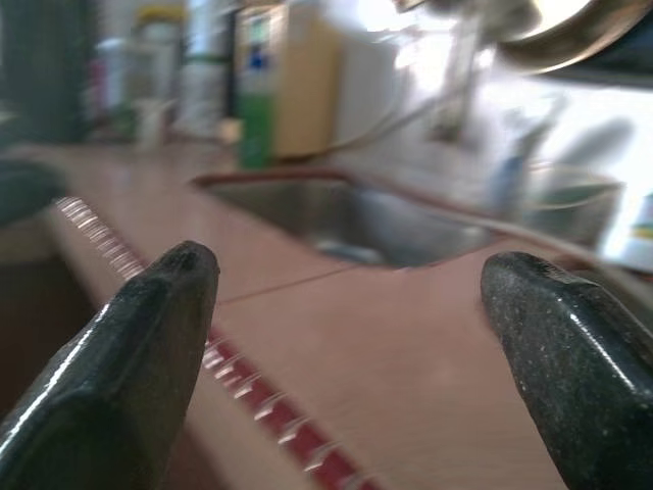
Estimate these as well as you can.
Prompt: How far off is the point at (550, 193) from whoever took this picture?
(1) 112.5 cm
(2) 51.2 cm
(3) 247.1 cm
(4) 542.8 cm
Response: 2

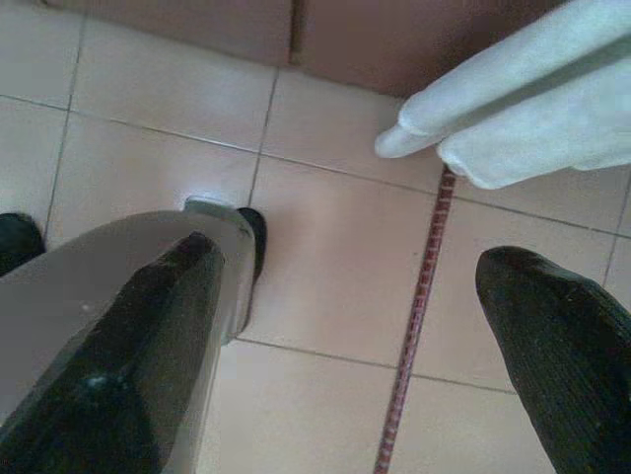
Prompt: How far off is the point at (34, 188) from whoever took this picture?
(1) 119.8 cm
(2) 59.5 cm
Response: 2

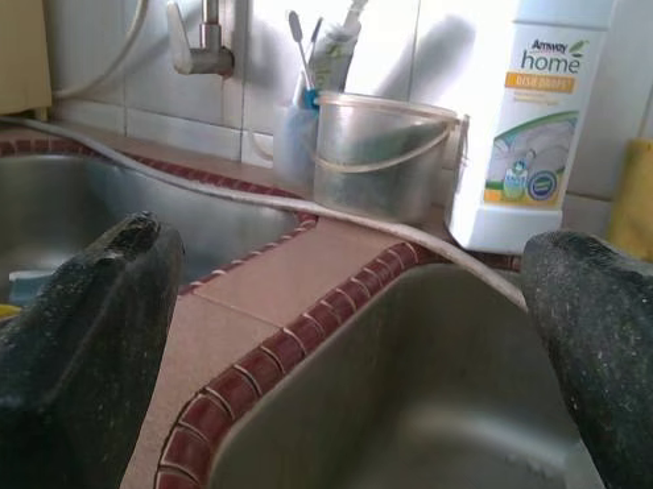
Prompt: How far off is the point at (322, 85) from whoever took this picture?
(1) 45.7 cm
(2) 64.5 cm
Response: 1

